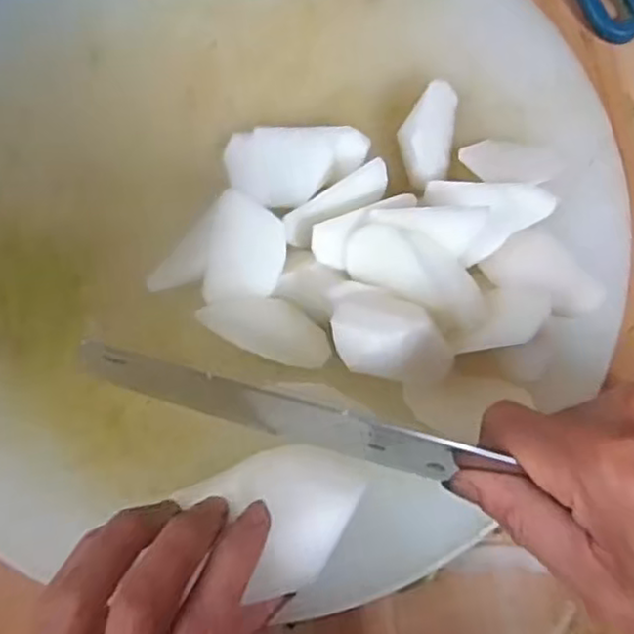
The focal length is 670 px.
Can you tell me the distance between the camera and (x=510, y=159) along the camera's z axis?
367mm

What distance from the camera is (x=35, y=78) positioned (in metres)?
0.38

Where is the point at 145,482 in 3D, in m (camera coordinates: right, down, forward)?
(-0.083, 0.075, 0.346)

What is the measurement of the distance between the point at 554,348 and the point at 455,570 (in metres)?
0.12

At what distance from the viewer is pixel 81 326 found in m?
0.36

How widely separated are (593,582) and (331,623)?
15.7cm

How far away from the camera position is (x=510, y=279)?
348 mm

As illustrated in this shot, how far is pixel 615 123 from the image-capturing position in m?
0.41

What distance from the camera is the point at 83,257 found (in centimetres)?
36.3

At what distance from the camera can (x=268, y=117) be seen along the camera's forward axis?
38.0 cm

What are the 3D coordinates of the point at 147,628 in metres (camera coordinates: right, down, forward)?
(-0.055, 0.098, 0.245)

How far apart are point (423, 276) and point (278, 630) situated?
7.31 inches

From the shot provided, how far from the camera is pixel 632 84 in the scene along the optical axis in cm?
41.3

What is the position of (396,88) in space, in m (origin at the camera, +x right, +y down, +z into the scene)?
(0.047, -0.137, 0.376)

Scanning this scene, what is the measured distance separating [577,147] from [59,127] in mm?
301

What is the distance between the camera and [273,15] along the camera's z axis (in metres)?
0.39

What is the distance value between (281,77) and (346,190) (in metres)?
0.09
